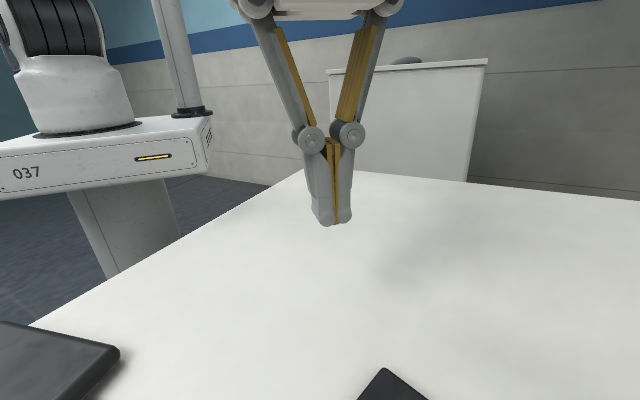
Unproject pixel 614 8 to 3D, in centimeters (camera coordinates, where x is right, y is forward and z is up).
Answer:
(131.6, 123.9, 85.6)

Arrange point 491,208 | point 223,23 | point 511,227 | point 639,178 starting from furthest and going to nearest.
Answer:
point 223,23, point 639,178, point 491,208, point 511,227

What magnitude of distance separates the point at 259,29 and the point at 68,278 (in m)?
2.029

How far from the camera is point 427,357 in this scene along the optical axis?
21.2cm

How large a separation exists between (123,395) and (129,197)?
17.20 inches

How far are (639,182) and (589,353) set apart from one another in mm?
1892

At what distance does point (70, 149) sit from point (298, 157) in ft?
6.538

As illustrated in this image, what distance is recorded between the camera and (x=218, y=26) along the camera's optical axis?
2.258m

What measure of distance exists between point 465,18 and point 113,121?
1.745 m

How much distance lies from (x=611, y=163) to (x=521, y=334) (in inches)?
72.71

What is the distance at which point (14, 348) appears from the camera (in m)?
0.221

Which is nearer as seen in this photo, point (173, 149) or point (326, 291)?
point (326, 291)

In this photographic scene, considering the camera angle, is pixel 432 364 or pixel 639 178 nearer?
pixel 432 364

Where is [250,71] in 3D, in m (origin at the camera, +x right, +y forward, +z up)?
(-0.571, 2.279, 1.057)

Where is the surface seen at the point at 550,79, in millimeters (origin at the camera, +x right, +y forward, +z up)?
(1189, 1430, 622)

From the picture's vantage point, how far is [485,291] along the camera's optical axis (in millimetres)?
270

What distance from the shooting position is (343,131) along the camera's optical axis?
171 millimetres

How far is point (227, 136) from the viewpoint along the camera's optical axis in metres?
2.694

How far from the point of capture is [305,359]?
217 millimetres

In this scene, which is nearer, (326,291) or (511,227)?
(326,291)

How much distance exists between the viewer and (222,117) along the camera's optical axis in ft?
8.621

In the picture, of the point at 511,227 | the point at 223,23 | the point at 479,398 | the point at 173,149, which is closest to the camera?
the point at 479,398

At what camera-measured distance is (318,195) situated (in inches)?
7.29
